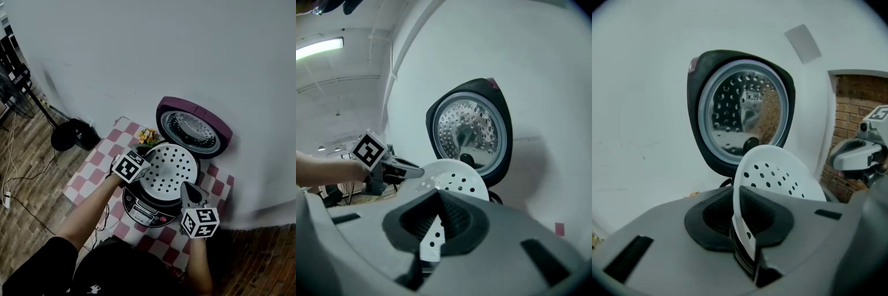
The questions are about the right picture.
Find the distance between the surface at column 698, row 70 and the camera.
about 9.1 centimeters

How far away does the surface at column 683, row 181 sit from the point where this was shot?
about 27.7 centimeters

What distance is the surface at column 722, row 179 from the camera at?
about 34.7 centimeters

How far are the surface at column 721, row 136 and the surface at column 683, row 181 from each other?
about 25.1 centimeters

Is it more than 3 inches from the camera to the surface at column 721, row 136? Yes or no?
yes

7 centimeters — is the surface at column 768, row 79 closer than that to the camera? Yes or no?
no

